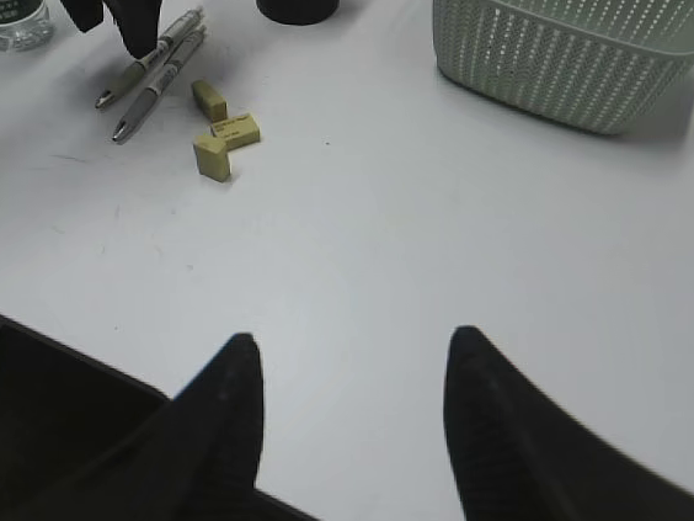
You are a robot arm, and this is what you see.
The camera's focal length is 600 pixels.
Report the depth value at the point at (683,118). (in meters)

0.485m

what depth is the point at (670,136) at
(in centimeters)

47.3cm

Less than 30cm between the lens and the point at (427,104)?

no

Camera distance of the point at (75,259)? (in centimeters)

39.0cm

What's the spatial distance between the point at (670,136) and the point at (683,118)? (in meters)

0.027m

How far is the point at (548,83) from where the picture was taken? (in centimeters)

44.3cm

